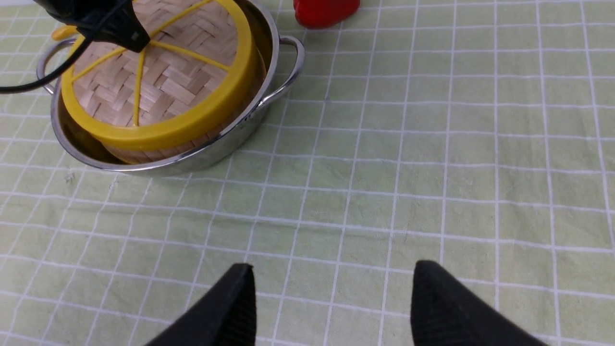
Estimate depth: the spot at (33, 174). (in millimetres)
About 574 millimetres.
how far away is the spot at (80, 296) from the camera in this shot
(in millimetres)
About 473 millimetres.
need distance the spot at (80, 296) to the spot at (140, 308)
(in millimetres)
About 75 millimetres.
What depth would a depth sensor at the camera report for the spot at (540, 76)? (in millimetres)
About 486 millimetres.
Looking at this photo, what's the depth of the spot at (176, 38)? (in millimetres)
About 480 millimetres.
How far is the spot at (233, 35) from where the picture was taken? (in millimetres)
About 488 millimetres.
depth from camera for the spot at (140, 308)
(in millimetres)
About 452 millimetres.
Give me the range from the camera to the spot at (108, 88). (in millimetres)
About 472 millimetres.
